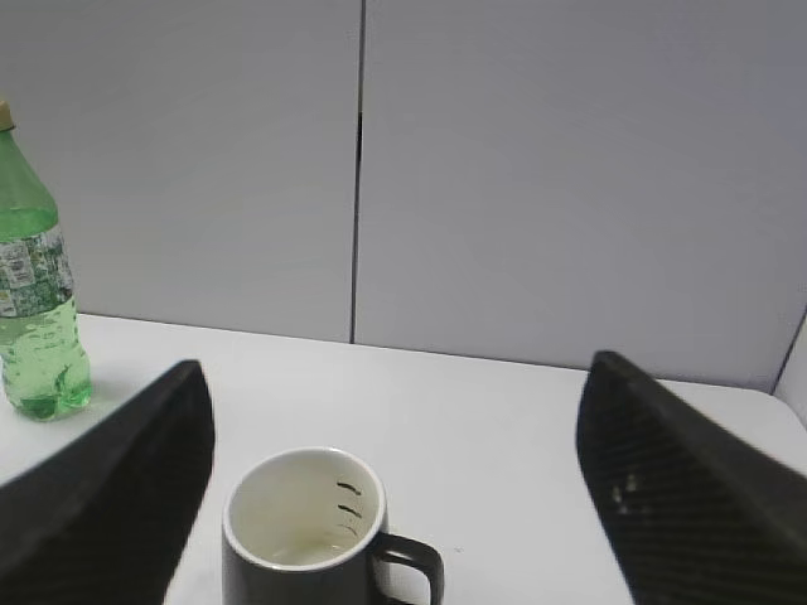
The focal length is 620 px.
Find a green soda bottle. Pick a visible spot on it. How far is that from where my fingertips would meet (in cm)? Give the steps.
Where the fingertips would meet: at (400, 409), depth ≈ 12.1 cm
Green soda bottle: at (46, 364), depth ≈ 46.5 cm
Ahead = object depth - fingertip depth = 46.5 - 12.1 = 34.4 cm
Right of the fingertips ≈ -26.7 cm
Down from the fingertips ≈ 3.8 cm
Total distance = √(ahead² + right² + down²) = √(34.4² + (-26.7)² + 3.8²) = 43.7 cm
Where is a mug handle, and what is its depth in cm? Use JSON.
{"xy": [391, 548], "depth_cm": 29.6}
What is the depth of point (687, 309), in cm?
52.8
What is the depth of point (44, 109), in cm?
51.9
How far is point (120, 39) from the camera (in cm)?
48.3
